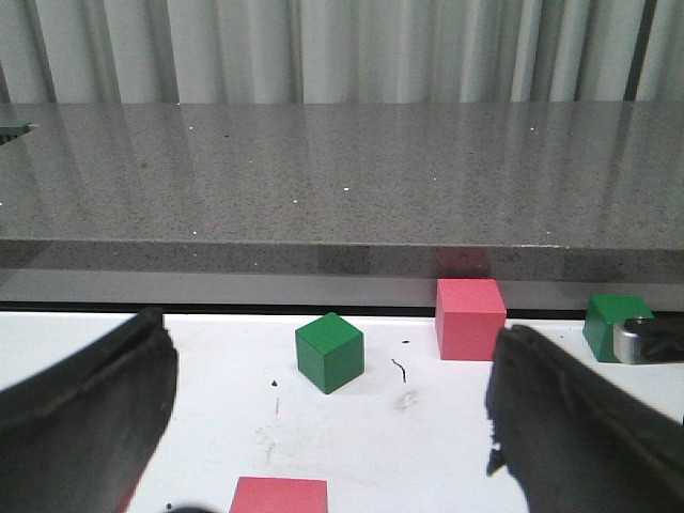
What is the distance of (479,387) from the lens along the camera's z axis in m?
0.500

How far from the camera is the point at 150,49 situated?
1.133m

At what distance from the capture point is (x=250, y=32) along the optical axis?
1.095 m

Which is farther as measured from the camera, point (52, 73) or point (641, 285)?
point (52, 73)

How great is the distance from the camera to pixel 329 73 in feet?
3.666

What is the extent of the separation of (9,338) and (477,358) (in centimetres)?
50.8

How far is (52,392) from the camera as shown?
7.2 centimetres

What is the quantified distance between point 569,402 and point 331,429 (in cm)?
40.6

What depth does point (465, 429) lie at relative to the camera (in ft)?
1.501

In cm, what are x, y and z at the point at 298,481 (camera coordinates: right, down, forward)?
(-2.9, 16.2, 34.4)

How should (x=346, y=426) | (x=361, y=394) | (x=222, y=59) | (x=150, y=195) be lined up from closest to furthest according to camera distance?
(x=346, y=426) < (x=361, y=394) < (x=150, y=195) < (x=222, y=59)

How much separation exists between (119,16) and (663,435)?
4.028ft

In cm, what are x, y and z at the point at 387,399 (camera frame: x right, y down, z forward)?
(4.2, 15.5, 49.0)

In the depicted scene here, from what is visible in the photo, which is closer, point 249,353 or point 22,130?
point 249,353

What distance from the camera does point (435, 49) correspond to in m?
1.116

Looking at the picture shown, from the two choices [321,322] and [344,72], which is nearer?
[321,322]

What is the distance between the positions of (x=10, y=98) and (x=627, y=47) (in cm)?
133.4

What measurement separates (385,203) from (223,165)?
27.8 centimetres

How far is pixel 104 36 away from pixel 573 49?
987 millimetres

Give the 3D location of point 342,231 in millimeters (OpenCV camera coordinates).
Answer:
(0, -2, 588)

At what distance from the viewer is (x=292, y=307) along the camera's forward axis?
24.10 inches

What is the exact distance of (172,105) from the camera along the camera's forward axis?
3.743 feet

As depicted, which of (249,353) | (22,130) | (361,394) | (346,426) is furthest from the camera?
(22,130)
